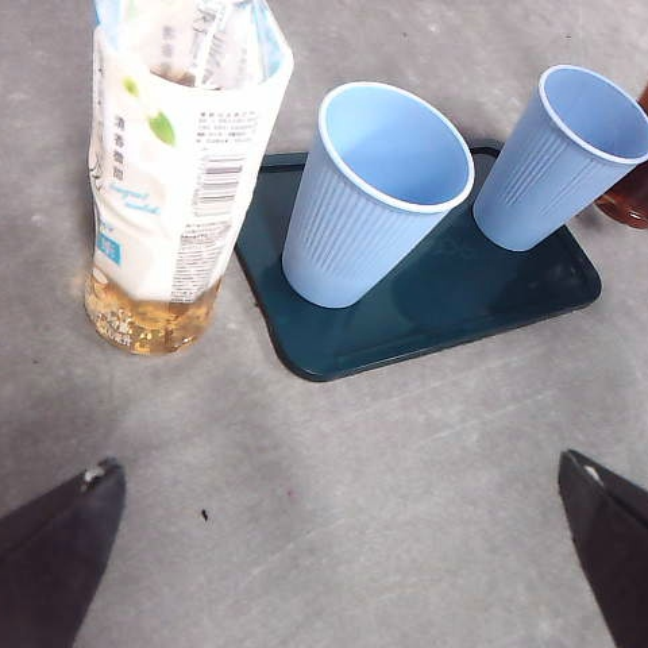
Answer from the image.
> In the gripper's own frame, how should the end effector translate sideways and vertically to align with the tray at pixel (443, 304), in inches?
Right: 2.7 inches, then down: 2.5 inches
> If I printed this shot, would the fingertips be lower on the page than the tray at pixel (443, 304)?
Yes
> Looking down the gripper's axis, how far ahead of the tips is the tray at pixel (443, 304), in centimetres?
29.5 centimetres
